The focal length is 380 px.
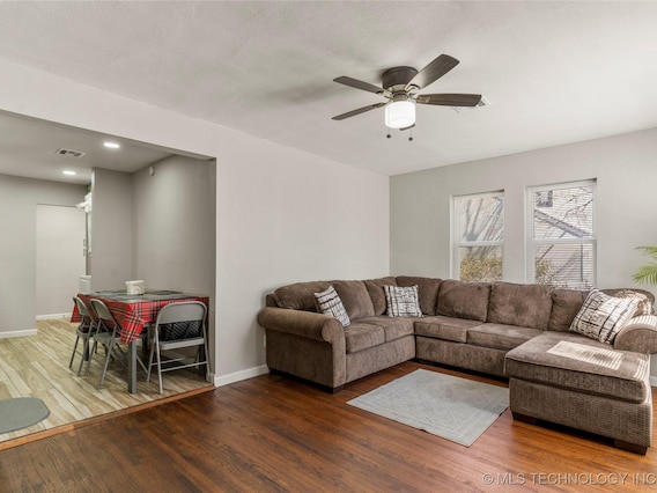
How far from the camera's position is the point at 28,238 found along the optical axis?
5.92 m

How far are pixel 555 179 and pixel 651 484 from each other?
10.5 feet

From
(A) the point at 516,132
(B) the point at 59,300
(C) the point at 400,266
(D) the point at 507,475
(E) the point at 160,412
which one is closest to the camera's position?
(D) the point at 507,475

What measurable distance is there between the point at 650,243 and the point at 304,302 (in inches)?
139

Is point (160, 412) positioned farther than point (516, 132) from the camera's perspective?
No

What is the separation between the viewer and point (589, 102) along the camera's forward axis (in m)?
3.13

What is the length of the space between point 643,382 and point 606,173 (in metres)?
2.51

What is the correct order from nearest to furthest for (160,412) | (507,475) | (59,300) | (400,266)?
1. (507,475)
2. (160,412)
3. (400,266)
4. (59,300)

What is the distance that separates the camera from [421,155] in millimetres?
4781

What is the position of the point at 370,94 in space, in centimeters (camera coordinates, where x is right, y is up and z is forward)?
(33, 120, 296)

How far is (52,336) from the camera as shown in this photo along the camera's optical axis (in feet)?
18.5

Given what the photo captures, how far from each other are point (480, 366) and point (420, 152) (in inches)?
99.8

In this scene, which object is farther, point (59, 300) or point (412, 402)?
point (59, 300)

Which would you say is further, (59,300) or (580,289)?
(59,300)

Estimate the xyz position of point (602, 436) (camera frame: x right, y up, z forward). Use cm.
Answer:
(188, -131, 261)

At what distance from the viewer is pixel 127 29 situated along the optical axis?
208 centimetres

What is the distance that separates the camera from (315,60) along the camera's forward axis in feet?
8.01

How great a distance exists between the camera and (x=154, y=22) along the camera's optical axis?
6.63 feet

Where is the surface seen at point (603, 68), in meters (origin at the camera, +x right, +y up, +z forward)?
(1.86, 1.20, 2.57)

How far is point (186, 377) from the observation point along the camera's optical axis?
12.6 ft

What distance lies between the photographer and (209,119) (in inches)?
139

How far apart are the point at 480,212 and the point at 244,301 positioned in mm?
3374

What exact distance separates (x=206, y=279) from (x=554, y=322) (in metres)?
3.68
